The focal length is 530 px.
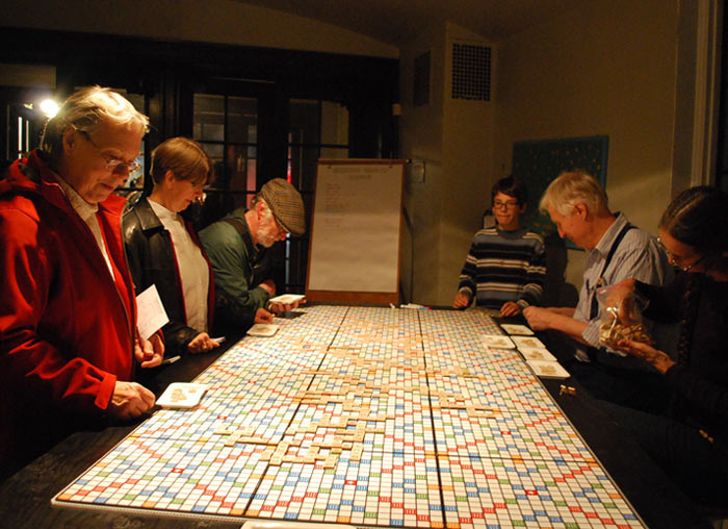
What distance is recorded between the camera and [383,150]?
16.7 ft

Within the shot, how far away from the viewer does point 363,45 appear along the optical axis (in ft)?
16.0

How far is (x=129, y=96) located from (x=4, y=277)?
393cm

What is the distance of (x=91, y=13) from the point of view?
437 centimetres

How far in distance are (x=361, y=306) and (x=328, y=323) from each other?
1.83 ft

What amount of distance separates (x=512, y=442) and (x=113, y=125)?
4.49 ft

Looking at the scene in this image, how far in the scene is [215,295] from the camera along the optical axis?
2.54m

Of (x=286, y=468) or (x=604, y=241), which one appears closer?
(x=286, y=468)

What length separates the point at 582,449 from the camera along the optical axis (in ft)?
4.33

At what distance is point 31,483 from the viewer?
1100 millimetres

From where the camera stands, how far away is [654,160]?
302 cm

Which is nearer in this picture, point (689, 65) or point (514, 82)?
point (689, 65)

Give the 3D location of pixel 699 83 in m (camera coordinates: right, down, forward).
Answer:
(1.75, -0.94, 2.77)

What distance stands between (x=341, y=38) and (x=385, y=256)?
2.12 metres

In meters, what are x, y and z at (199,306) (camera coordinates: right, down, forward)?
(-0.74, 0.19, 2.38)

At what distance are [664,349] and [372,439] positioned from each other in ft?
5.44

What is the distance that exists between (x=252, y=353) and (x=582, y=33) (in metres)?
3.08

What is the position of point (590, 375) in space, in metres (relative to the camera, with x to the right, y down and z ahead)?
(1.02, 0.50, 2.39)

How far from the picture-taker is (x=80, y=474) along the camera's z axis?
1.14 m

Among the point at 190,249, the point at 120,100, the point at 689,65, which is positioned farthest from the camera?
the point at 689,65

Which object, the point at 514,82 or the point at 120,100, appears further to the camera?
the point at 514,82

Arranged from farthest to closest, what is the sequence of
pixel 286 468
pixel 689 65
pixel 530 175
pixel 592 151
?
pixel 530 175, pixel 592 151, pixel 689 65, pixel 286 468

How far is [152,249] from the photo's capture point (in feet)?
7.02
